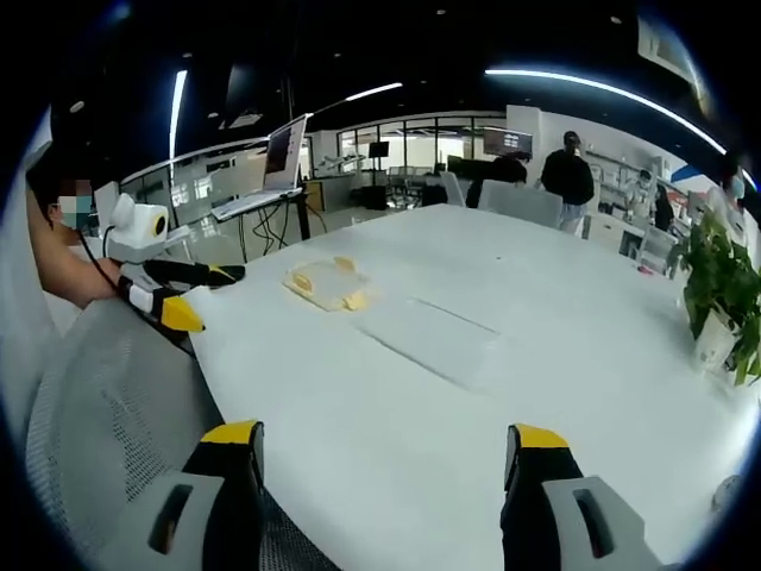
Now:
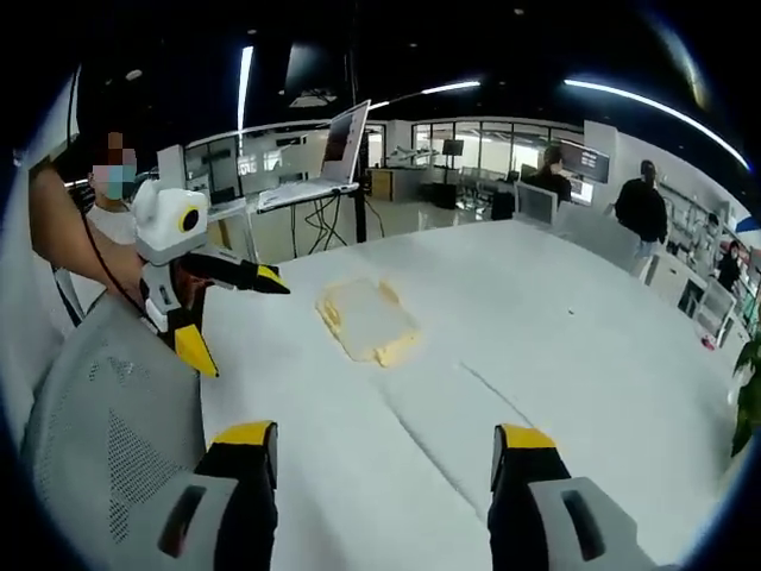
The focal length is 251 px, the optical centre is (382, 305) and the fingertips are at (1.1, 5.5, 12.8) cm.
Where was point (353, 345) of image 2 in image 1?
[324, 301]
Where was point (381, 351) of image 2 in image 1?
[348, 299]
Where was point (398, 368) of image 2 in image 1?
[366, 308]
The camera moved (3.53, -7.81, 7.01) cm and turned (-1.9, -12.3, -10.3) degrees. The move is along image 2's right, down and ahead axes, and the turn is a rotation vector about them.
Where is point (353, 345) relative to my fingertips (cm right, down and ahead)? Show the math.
Same point in image 1: (324, 301)
Lens distortion: small
With the camera's turn undone = (324, 301) rotated by (1.9, 12.3, 10.3) degrees = (381, 288)
Disparity in y = 288 - 345 = -57 px
Pixels from centre = 288 - 305 = -17 px
Depth = (focal length * move down - pixels from centre * move ahead) / disparity = (251 * (-7.81) - (-17) * 7.01) / (-57) = (-1960.31 - (-119.17)) / (-57) = -1841.14 / (-57) = 32.3 cm
Right of the camera = (x - centre x) * depth / focal length = (353 - 382) * 32.3 / 251 = -3.7 cm
Down from the camera = (y - centre y) * depth / focal length = (345 - 305) * 32.3 / 251 = 5.1 cm
From the fingertips = (right, down, depth) - fingertips = (-3.7, 5.1, 32.3) - (1.1, 5.5, 12.8) = (-4.8, -0.4, 19.5) cm
Is that point where the fingertips would close? no
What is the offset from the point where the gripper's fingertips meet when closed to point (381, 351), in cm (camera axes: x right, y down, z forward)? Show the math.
Same point in image 1: (348, 299)
Lens distortion: small
With the camera's turn undone = (348, 299) rotated by (1.9, 12.3, 10.3) degrees = (404, 290)
Disparity in y = 290 - 351 = -61 px
Pixels from centre = 290 - 305 = -15 px
Depth = (focal length * move down - pixels from centre * move ahead) / disparity = (251 * (-7.81) - (-15) * 7.01) / (-61) = (-1960.31 - (-105.15)) / (-61) = -1855.16 / (-61) = 30.4 cm
Right of the camera = (x - centre x) * depth / focal length = (381 - 382) * 30.4 / 251 = -0.1 cm
Down from the camera = (y - centre y) * depth / focal length = (351 - 305) * 30.4 / 251 = 5.6 cm
From the fingertips = (right, down, depth) - fingertips = (-0.1, 5.6, 30.4) - (1.1, 5.5, 12.8) = (-1.2, 0.1, 17.6) cm
Is that point where the fingertips would close? no
